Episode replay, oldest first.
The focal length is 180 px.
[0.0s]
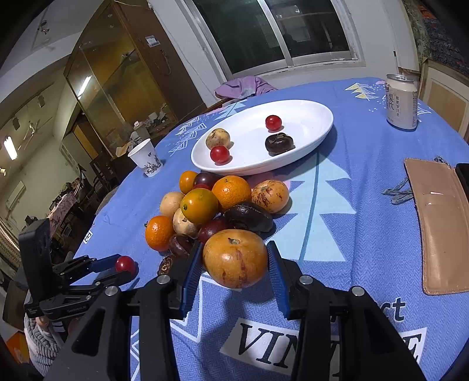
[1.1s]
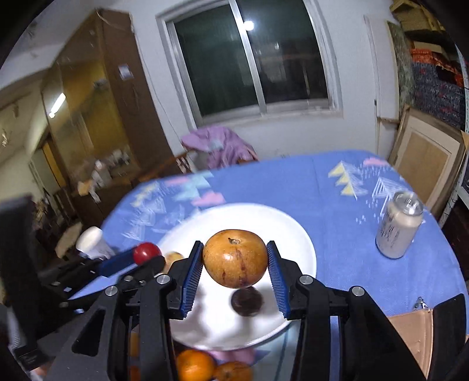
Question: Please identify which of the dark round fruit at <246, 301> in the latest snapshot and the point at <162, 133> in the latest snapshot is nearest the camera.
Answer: dark round fruit at <246, 301> in the latest snapshot

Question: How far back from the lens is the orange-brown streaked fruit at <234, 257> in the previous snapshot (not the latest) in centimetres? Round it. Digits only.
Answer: 10

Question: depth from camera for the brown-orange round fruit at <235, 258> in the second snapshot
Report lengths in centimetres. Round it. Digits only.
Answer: 10

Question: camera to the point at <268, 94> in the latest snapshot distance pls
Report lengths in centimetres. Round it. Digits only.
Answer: 118

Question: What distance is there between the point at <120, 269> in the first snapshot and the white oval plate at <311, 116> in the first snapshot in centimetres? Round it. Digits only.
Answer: 40

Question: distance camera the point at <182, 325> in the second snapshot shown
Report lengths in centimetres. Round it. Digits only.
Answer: 19

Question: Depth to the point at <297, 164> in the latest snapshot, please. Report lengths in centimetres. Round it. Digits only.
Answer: 48

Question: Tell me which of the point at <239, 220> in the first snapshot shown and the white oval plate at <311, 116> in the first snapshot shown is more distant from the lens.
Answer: white oval plate at <311, 116> in the first snapshot shown

